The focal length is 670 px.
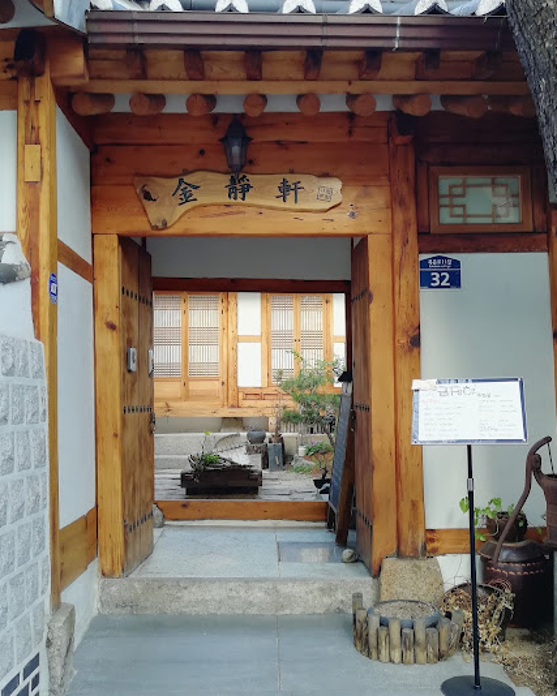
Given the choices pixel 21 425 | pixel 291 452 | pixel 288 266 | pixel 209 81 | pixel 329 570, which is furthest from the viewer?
pixel 291 452

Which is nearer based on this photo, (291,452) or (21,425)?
(21,425)

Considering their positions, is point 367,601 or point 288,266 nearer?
point 367,601

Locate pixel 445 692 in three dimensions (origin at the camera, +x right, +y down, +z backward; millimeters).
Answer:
(790, 1635, -3161)

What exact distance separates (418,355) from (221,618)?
2033 mm

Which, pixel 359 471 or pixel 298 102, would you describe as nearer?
pixel 298 102

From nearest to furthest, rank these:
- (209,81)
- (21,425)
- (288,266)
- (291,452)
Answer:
(21,425) → (209,81) → (288,266) → (291,452)

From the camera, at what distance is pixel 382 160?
14.1 ft

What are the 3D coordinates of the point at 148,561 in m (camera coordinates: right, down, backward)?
(-0.90, 1.48, -4.58)

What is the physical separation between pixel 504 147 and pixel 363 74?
120cm

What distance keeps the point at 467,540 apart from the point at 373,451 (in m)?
0.79

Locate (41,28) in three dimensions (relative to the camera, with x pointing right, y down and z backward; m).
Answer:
(-1.20, -1.62, -3.37)

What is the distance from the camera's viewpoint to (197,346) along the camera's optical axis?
1335cm

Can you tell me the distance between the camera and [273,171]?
4276 millimetres

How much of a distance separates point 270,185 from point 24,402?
213 cm

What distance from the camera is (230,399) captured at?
43.1 feet

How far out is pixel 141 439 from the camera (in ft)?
15.2

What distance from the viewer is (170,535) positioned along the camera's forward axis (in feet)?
17.8

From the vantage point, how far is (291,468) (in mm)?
9839

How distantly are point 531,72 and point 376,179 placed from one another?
132cm

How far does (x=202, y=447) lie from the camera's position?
11.1 meters

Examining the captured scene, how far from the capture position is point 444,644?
352 centimetres

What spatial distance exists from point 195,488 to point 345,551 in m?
2.61
